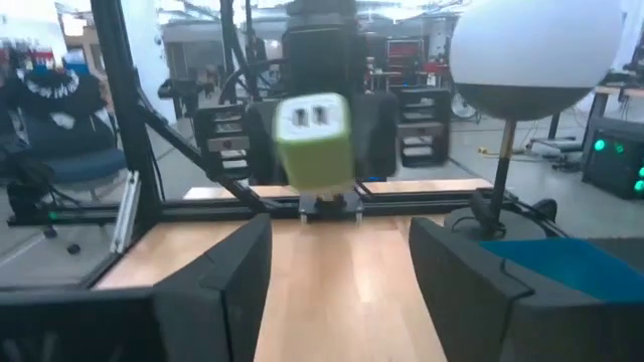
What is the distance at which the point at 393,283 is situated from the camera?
1.492 feet

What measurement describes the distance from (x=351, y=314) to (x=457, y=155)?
367.4 centimetres

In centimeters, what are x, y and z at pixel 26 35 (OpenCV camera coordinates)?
(-282.0, -136.0, 309.8)

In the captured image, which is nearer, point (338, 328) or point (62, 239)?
point (338, 328)

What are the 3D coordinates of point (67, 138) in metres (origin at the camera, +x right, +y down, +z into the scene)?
(-1.719, -0.270, 2.188)

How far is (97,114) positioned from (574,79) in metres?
2.757

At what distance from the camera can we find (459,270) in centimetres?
7.6

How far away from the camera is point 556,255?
1.411 ft

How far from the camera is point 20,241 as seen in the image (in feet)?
7.393

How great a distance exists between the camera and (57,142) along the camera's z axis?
2.144 metres

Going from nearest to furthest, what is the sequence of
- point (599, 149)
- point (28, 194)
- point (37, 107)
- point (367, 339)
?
point (367, 339) < point (28, 194) < point (37, 107) < point (599, 149)

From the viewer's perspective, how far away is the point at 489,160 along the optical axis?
3.584 m

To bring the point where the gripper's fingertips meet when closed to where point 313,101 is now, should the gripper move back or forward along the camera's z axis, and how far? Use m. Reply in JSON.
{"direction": "forward", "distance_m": 0.044}

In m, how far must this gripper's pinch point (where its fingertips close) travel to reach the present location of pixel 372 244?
0.458

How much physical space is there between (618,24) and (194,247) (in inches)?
26.40

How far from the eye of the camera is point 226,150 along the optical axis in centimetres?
25.0

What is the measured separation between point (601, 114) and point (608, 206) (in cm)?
121.2

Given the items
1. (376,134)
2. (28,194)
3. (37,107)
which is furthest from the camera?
(37,107)

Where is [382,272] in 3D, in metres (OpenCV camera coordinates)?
(0.090, 0.138, 0.481)

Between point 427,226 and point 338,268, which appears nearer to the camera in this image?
point 427,226

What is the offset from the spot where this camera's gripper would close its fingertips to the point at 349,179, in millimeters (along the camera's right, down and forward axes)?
(3, -18, 52)

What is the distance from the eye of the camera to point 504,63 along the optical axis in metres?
0.410

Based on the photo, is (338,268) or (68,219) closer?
(338,268)

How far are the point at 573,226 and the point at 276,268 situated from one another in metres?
2.722

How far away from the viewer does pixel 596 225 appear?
2399 millimetres

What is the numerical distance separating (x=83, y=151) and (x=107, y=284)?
226.2cm

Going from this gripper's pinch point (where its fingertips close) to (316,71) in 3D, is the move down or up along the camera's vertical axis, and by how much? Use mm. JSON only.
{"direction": "up", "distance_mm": 98}
